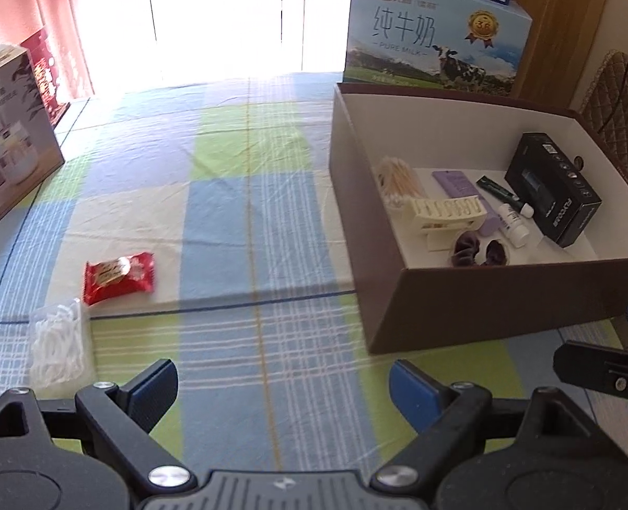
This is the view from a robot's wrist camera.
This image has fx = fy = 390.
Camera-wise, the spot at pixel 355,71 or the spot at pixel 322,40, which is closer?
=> The spot at pixel 355,71 sits closer.
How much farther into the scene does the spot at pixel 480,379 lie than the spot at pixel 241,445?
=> The gap is 0.047 metres.
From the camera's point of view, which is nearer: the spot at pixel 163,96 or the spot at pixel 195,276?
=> The spot at pixel 195,276.
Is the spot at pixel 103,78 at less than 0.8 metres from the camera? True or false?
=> False
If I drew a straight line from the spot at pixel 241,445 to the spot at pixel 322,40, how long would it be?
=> Looks like 1.723 metres.
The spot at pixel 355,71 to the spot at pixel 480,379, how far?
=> Approximately 0.503 metres.
